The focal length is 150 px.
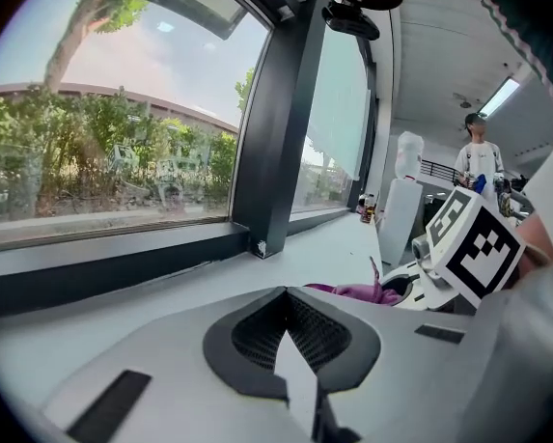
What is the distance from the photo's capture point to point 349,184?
1.460 meters

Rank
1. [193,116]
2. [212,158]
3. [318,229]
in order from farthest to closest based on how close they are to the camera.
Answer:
[318,229], [212,158], [193,116]

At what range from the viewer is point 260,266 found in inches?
10.82

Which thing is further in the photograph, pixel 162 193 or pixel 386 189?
pixel 386 189

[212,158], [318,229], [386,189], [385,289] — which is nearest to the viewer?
[385,289]

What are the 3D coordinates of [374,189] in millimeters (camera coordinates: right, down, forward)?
(1621, -524, 2084)

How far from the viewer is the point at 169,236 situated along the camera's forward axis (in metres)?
0.206

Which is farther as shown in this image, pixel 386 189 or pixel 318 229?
pixel 386 189

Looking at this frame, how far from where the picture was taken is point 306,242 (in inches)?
17.22

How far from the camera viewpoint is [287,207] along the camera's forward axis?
0.312 m

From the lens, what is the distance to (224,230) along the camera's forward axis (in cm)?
28.3

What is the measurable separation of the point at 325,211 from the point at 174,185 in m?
0.754

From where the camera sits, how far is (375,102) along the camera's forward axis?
1.844 m

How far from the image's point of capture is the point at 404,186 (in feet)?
3.400

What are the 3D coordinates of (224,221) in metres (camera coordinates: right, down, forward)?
(-0.121, 0.000, 0.331)

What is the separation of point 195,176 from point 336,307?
0.309 m

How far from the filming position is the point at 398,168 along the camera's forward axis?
1.106 m

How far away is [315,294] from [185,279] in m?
0.198

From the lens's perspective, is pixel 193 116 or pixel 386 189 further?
pixel 386 189

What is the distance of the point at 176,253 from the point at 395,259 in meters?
1.634

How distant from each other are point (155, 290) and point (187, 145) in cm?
24.7

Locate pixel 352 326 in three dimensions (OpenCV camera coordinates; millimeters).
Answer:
(34, 48, 52)

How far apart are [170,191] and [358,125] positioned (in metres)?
1.656
